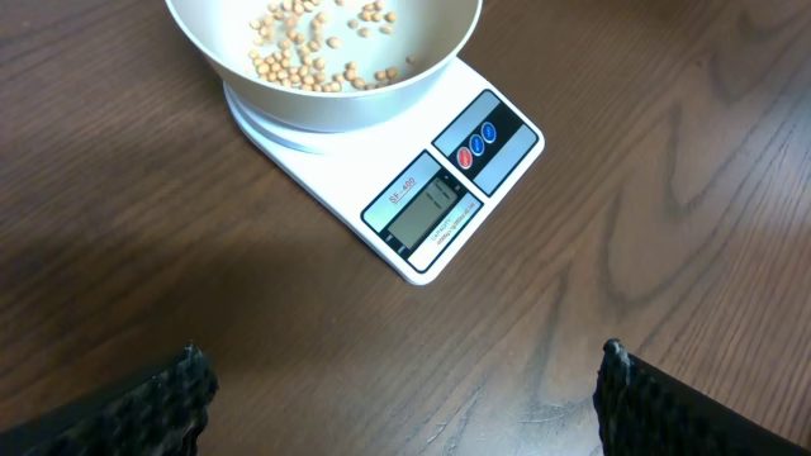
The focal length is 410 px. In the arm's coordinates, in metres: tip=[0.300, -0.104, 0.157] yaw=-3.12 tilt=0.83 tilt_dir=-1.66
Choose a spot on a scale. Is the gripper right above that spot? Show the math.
Scale: pixel (412, 176)
Spot straight below the gripper: (374, 382)
Error right in the picture: about 0.020 m
Error up in the picture: about 0.128 m
Picture right, in the arm's axes = (cos(yaw), sin(yaw)) = (cos(-3.12), sin(-3.12)) = (-1.000, -0.022)
Picture up, in the arm's axes = (-sin(yaw), cos(yaw)) = (0.022, -1.000)
Move = error right * picture right + error up * picture up = 0.020 * (-1.000, -0.022) + 0.128 * (0.022, -1.000) = (-0.017, -0.128) m
Target = tip + move = (0.300, -0.104) + (-0.017, -0.128) = (0.283, -0.232) m
Distance to move = sqrt((-0.017)^2 + (-0.128)^2) = 0.129 m
Lined up (within 0.02 m)? 0.129 >= 0.02, so no
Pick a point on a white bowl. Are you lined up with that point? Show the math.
White bowl: pixel (435, 24)
Spot straight below the gripper: (374, 382)
Error right in the picture: about 0.029 m
Error up in the picture: about 0.213 m
Picture right, in the arm's axes = (cos(yaw), sin(yaw)) = (cos(-3.12), sin(-3.12)) = (-1.000, -0.022)
Picture up, in the arm's axes = (-sin(yaw), cos(yaw)) = (0.022, -1.000)
Move = error right * picture right + error up * picture up = 0.029 * (-1.000, -0.022) + 0.213 * (0.022, -1.000) = (-0.024, -0.214) m
Target = tip + move = (0.300, -0.104) + (-0.024, -0.214) = (0.276, -0.318) m
Distance to move = sqrt((-0.024)^2 + (-0.214)^2) = 0.215 m
Lined up (within 0.02 m)? 0.215 >= 0.02, so no
